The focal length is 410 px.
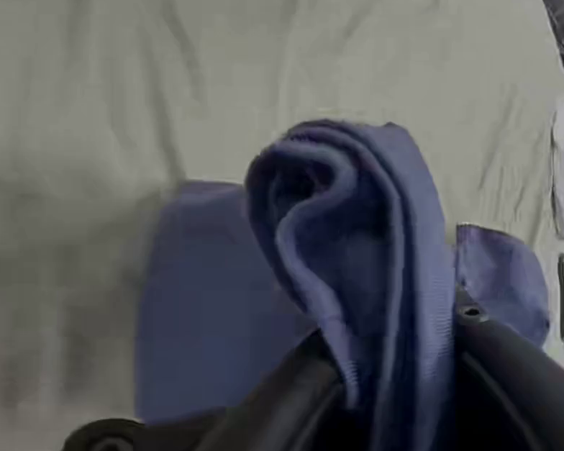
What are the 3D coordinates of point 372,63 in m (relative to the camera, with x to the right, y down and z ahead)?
(0.086, -0.160, 0.377)

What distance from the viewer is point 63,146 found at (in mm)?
206

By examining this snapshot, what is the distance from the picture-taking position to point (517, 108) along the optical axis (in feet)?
2.004

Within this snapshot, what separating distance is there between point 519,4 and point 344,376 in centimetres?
105.9

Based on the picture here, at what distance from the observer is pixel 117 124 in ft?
0.742

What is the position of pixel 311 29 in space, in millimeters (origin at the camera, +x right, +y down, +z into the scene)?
(20, -169, 329)

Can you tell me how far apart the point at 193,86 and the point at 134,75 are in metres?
0.042

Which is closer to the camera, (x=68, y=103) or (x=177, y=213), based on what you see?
(x=68, y=103)

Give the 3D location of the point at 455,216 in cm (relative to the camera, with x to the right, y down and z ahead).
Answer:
(19.2, -0.5, 43.5)

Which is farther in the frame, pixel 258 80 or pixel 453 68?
pixel 453 68

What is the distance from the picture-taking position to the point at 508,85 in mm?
600

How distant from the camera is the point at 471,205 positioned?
463 mm

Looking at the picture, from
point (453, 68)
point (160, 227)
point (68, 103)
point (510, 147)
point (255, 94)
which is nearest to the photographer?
point (68, 103)

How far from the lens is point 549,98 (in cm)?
75.4

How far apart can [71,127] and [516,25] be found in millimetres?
894

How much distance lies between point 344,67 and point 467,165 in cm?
22.3

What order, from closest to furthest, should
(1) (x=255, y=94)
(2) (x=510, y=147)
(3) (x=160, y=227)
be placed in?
(3) (x=160, y=227)
(1) (x=255, y=94)
(2) (x=510, y=147)

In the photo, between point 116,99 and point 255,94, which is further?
point 255,94

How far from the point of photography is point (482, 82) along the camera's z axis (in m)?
0.536

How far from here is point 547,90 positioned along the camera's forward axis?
75.8 cm

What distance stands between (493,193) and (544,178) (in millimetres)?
223

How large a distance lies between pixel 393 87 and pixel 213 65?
20.9 centimetres

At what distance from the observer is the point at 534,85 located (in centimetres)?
70.3
